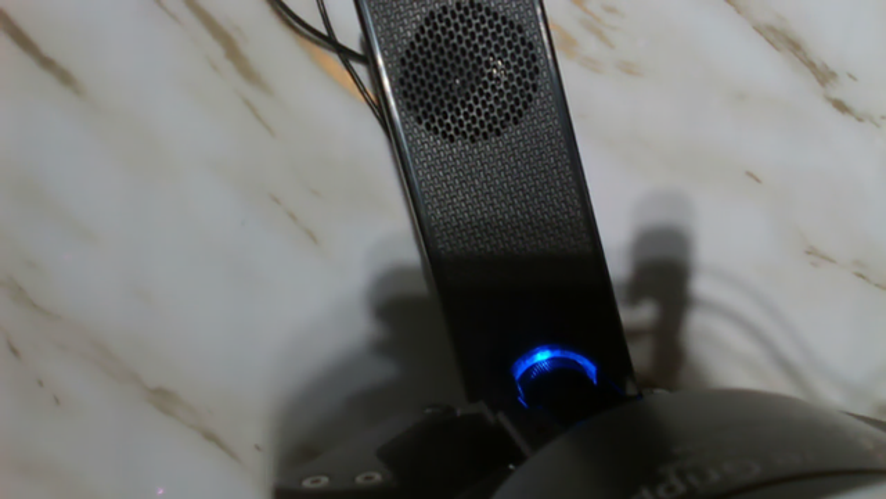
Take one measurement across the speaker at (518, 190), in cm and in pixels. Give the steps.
Actual size ≈ 5.5 cm
Edge pixels: (414, 216), (583, 175)
Size in the image = √((583 - 414)² + (216 - 175)²) = 174 px
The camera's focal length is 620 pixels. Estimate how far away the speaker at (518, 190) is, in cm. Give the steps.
Distance from the camera = focal length · actual size / size in the image = 620 · 5.5 / 174 = 19.6 cm
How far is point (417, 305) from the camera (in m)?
0.271
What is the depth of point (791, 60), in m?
0.263
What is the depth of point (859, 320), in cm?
27.6
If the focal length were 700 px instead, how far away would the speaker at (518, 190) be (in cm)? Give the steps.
Distance from the camera = focal length · actual size / size in the image = 700 · 5.5 / 174 = 22.1 cm
